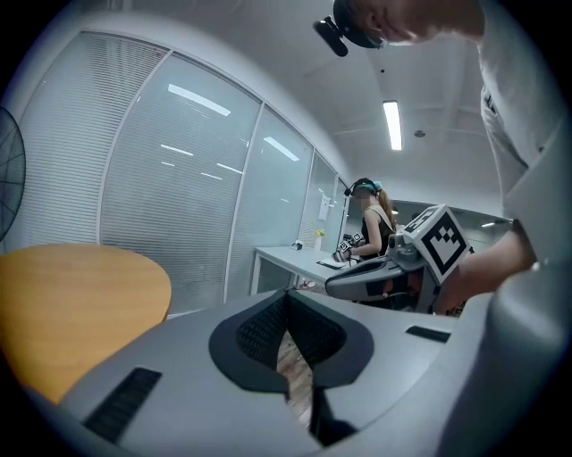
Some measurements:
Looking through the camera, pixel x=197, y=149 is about 35.1 in away.
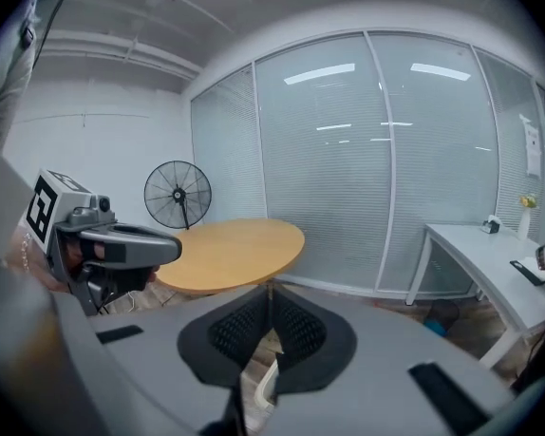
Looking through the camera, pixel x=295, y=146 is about 44.8 in away.
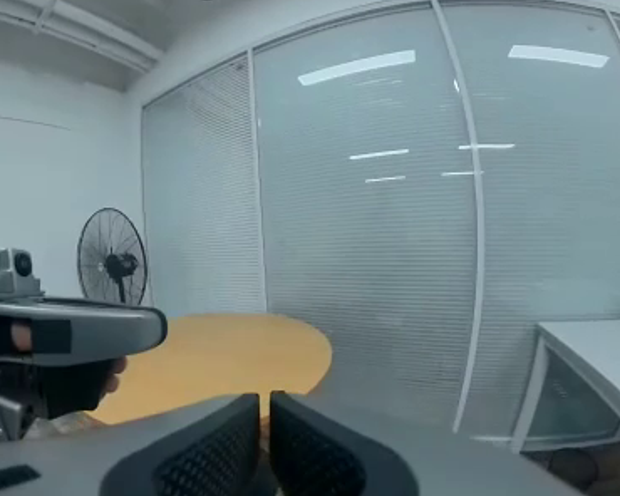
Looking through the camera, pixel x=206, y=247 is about 61.5 in away.
